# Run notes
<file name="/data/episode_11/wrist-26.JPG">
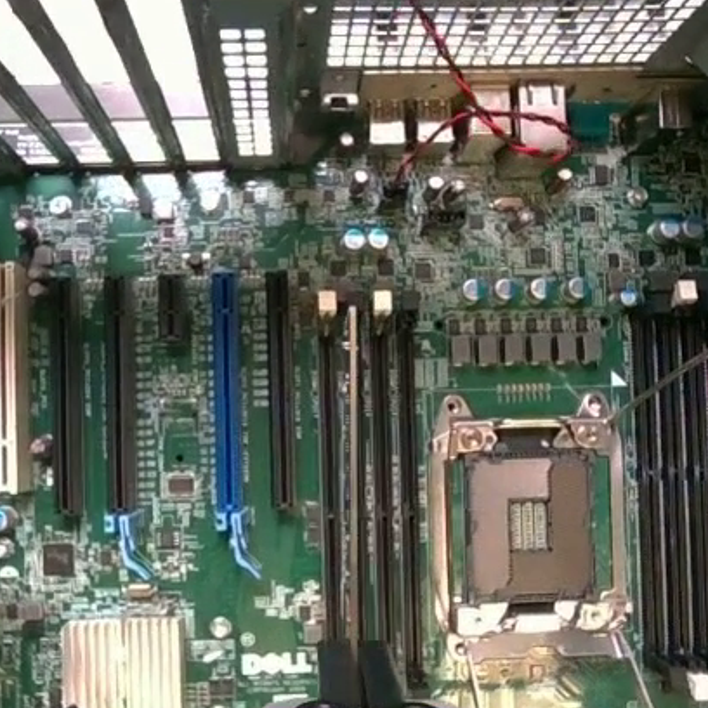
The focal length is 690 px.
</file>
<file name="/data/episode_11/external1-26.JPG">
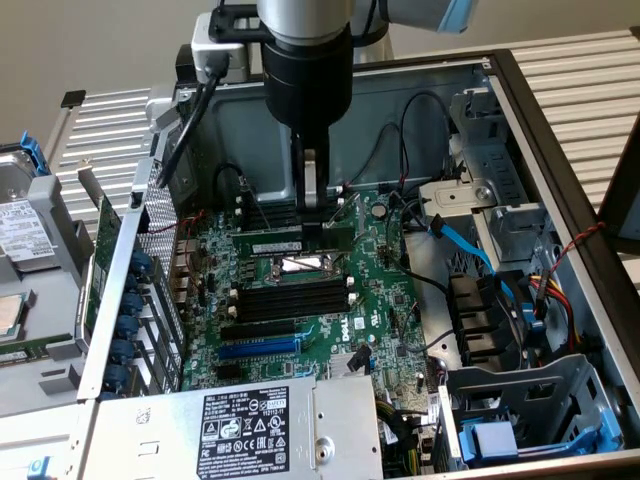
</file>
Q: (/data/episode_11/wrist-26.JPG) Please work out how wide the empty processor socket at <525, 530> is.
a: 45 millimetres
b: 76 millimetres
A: b: 76 millimetres
